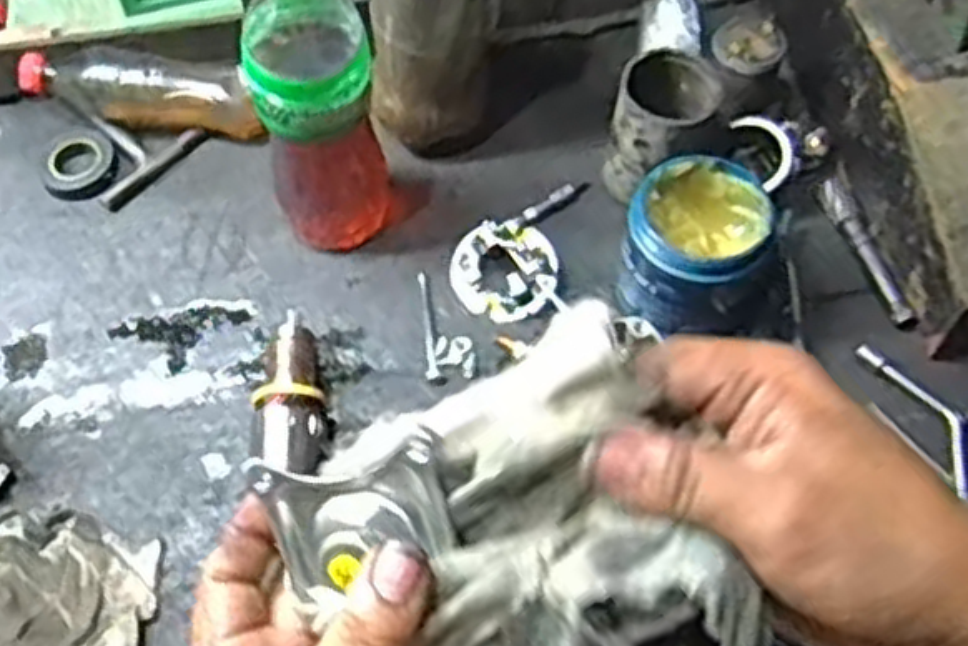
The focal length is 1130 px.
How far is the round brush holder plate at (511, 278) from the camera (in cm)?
81.0
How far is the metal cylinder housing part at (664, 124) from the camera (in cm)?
82.0
